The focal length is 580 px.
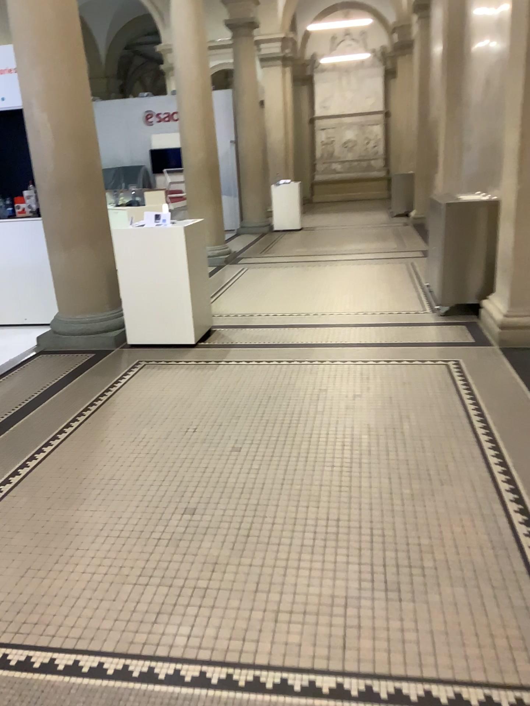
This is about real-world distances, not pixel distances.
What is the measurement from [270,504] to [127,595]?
74 cm

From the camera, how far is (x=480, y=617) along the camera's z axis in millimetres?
1860

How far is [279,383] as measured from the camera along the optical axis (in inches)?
157

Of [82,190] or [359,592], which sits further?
[82,190]

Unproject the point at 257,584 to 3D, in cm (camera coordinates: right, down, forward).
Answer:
(-3, 85, 207)

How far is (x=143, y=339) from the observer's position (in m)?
4.94

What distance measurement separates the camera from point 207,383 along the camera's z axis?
4.08 m

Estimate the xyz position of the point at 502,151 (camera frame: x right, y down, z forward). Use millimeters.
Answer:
(1789, -1453, 4379)

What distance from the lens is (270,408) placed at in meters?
3.60

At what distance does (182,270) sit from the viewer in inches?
187

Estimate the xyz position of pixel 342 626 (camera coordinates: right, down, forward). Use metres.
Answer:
(0.25, 0.89, 1.86)

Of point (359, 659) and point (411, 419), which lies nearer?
point (359, 659)

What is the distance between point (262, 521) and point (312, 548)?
0.92 feet

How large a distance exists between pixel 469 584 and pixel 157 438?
185 cm

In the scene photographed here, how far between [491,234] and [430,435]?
2.34 metres

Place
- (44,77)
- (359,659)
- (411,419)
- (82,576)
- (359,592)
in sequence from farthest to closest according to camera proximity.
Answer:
(44,77)
(411,419)
(82,576)
(359,592)
(359,659)

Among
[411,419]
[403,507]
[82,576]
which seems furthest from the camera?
[411,419]

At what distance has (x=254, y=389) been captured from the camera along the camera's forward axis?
154 inches

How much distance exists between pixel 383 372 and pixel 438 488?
1.55 m

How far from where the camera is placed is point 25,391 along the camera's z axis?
4.13 m

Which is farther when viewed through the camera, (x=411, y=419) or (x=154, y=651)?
(x=411, y=419)

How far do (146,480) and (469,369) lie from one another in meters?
2.36

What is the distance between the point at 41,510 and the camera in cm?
262
